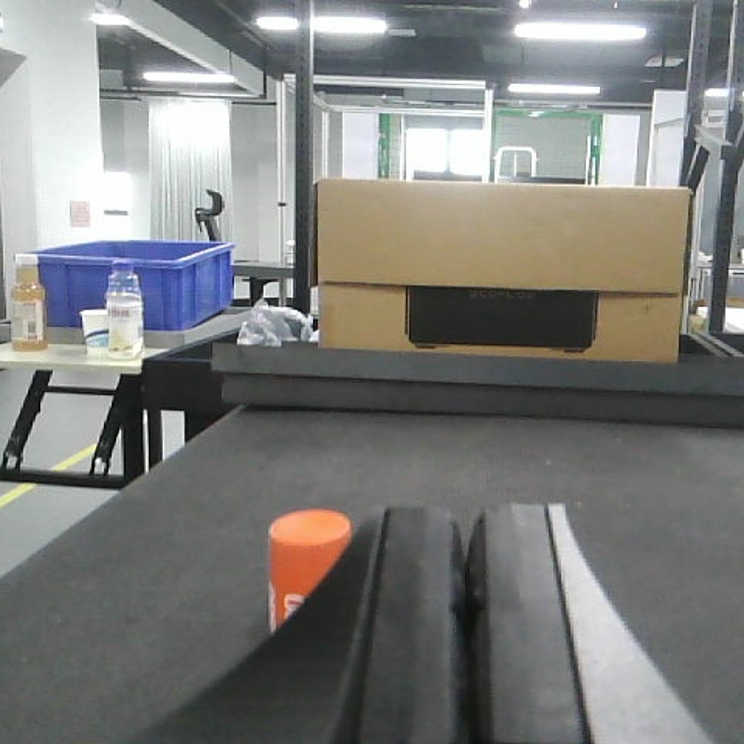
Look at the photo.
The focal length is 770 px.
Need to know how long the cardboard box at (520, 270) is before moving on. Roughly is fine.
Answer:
0.47 m.
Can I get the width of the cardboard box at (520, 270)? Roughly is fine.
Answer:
0.21 m.
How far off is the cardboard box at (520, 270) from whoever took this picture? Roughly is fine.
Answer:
0.96 m.
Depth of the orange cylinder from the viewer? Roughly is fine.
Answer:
0.42 m.
